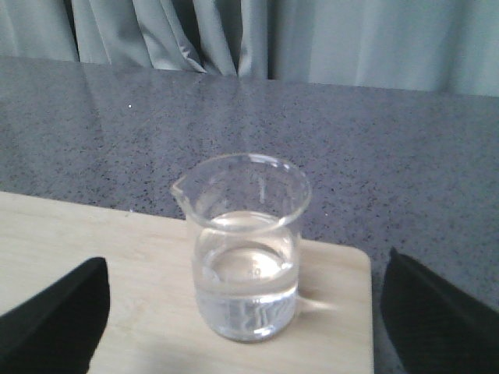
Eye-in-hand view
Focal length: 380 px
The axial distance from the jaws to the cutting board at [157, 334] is 1.0 in.
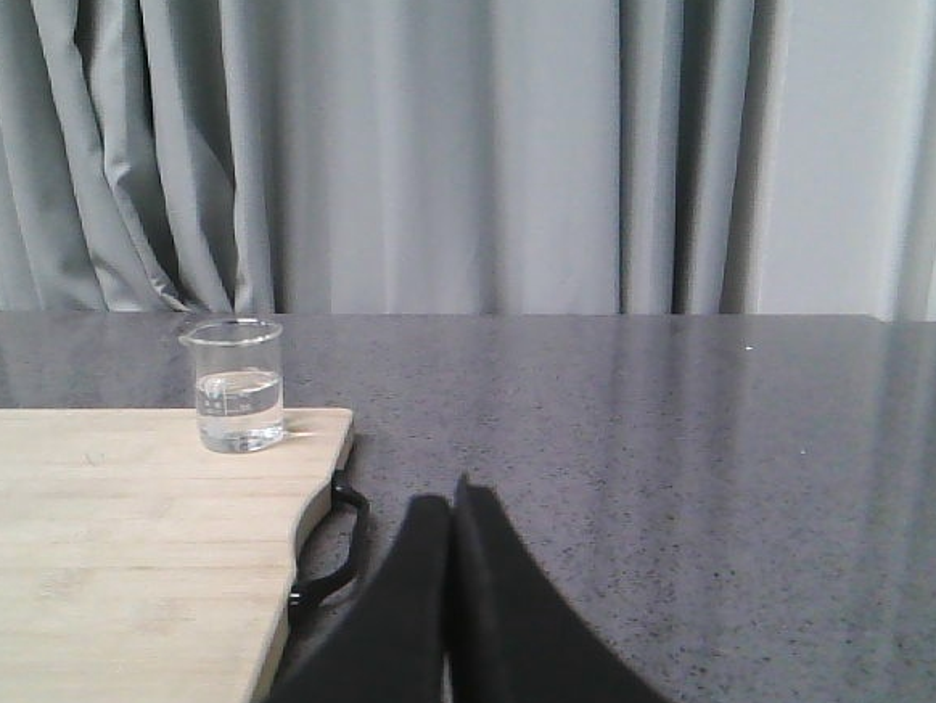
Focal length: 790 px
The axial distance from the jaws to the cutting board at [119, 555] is 6.4 in.
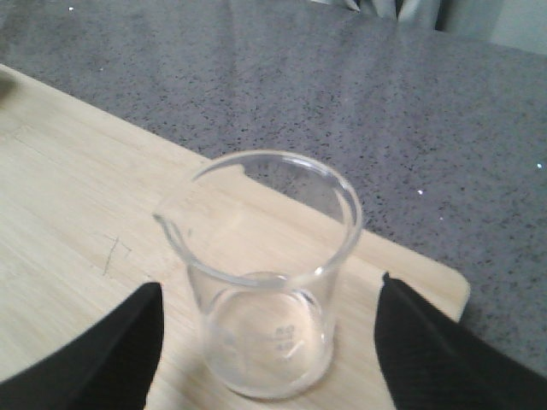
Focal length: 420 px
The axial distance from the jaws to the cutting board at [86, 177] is 4.0 in.
